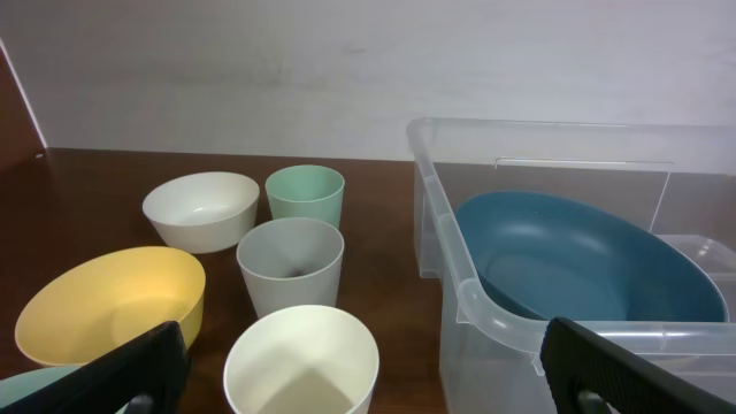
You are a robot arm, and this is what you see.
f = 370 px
(1) 10 cm forward along the gripper axis — would that still leave it short of the white cup at column 290, row 248?
(A) No
(B) Yes
Solution: (B)
(2) Please tell me the depth of the container at column 650, row 173 as seen from the camera.
(A) 40 cm
(B) 26 cm
Solution: (A)
(3) Looking at this frame, how far are the fingertips from the white bowl at column 200, row 207?
(A) 10 cm
(B) 83 cm
(C) 21 cm
(D) 41 cm
Solution: (D)
(4) How far sideways must you move the gripper to be aligned with the white cup at column 290, row 248?
(A) right: 7 cm
(B) left: 7 cm
Solution: (B)
(5) Relative to my fingertips, how far to the side is the container at column 650, row 173?
(A) right: 30 cm
(B) left: 30 cm
Solution: (A)
